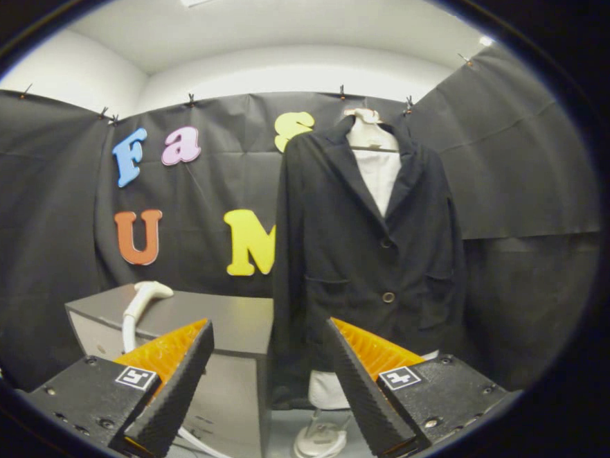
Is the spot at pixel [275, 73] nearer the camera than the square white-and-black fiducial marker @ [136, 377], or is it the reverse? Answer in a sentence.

In the depth comparison of the spot at pixel [275, 73] and the square white-and-black fiducial marker @ [136, 377], the closer one is the square white-and-black fiducial marker @ [136, 377].

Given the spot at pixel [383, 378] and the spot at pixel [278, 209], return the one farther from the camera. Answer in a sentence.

From the camera's viewpoint, the farther of the spot at pixel [383, 378] and the spot at pixel [278, 209] is the spot at pixel [278, 209].

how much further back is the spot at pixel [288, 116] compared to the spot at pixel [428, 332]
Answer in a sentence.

The range offset of the spot at pixel [288, 116] beyond the spot at pixel [428, 332] is 498 millimeters.

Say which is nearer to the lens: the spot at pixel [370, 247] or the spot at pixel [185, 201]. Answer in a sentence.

From the camera's viewpoint, the closer of the spot at pixel [370, 247] and the spot at pixel [185, 201] is the spot at pixel [370, 247].

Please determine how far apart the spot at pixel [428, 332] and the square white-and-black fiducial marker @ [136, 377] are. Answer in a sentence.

The distance of the spot at pixel [428, 332] from the square white-and-black fiducial marker @ [136, 377] is about 558 millimeters.

